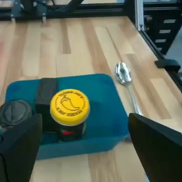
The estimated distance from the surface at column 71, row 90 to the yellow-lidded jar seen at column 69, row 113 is 1.4 inches.
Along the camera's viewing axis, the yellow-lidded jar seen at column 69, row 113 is 7.6 inches out.
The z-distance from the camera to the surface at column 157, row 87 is 15.5 inches.
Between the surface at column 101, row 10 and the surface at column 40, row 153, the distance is 21.7 inches.
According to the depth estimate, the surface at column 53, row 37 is 19.8 inches from the camera.
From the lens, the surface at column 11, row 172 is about 2.4 inches away.
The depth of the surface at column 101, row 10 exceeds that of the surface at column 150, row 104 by 9.8 inches.
